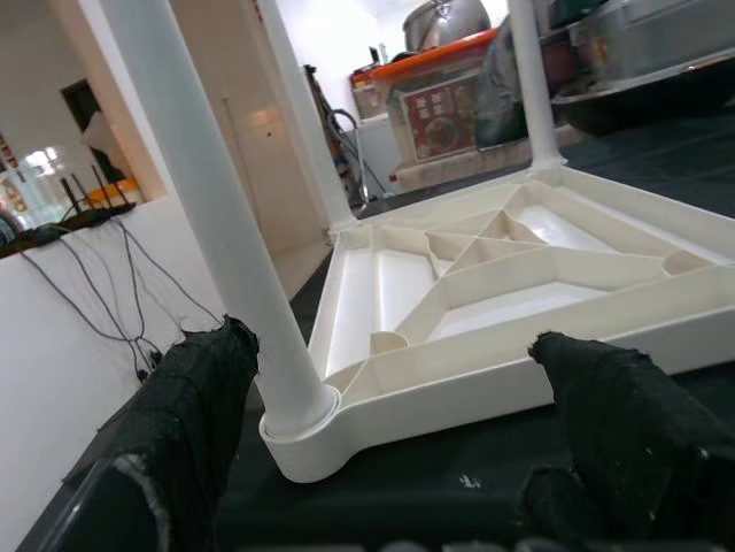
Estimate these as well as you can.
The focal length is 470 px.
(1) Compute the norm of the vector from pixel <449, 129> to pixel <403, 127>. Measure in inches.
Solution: Roughly 5.1 inches.
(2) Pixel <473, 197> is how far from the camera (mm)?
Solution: Roughly 678 millimetres.
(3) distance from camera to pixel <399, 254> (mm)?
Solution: Roughly 606 millimetres.
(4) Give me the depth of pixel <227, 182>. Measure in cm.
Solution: Roughly 21.9 centimetres.
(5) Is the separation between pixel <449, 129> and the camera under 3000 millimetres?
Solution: Yep.
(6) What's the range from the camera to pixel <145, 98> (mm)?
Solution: Roughly 203 millimetres.
